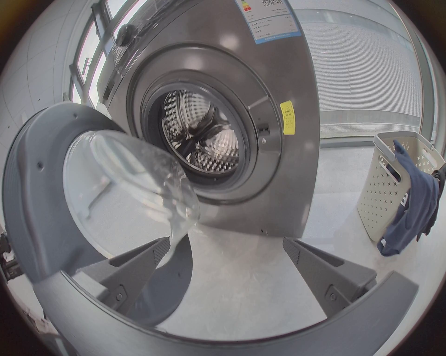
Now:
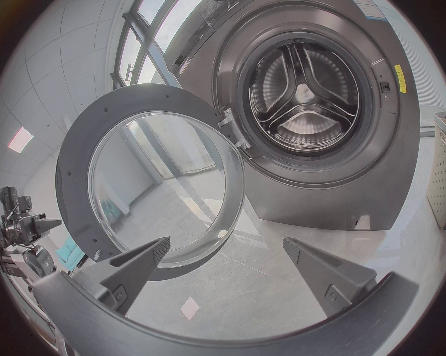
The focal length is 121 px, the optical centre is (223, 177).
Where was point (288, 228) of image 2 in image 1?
[214, 230]
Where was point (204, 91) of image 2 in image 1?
[126, 123]
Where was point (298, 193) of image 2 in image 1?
[207, 206]
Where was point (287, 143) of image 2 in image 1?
[197, 165]
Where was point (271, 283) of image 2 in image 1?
[197, 275]
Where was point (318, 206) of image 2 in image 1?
[225, 216]
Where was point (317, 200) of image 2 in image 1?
[223, 213]
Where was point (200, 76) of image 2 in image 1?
[121, 111]
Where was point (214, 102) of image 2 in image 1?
[131, 133]
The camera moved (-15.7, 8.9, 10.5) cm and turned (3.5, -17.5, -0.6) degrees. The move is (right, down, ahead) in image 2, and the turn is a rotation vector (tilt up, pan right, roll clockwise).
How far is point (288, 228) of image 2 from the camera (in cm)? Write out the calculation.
Same point in image 1: (214, 230)
Lens distortion: too large to triangulate
Depth by eye ≈ 47.6 cm
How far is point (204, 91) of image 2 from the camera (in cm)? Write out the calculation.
Same point in image 1: (126, 123)
Lens distortion: too large to triangulate
Depth by eye ≈ 30.4 cm
